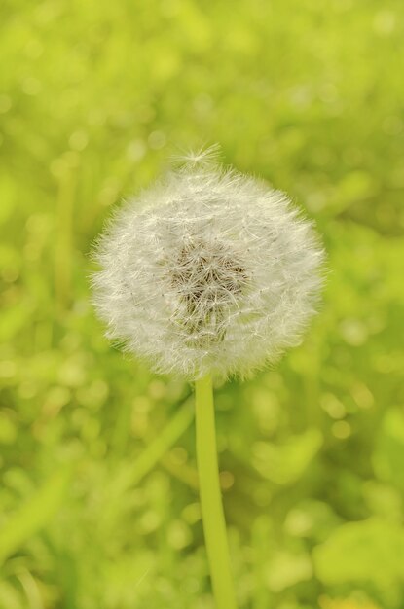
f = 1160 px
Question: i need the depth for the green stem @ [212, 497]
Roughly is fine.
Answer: 21 cm

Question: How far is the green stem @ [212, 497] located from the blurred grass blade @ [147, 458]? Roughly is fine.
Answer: 10 cm

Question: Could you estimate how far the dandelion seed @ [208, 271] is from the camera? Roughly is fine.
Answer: 21 cm

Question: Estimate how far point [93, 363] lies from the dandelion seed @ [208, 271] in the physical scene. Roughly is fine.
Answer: 15 cm

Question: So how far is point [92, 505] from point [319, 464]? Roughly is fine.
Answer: 7 cm

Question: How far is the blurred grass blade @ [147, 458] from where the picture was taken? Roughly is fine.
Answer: 31 cm

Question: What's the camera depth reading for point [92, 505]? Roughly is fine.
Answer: 31 cm

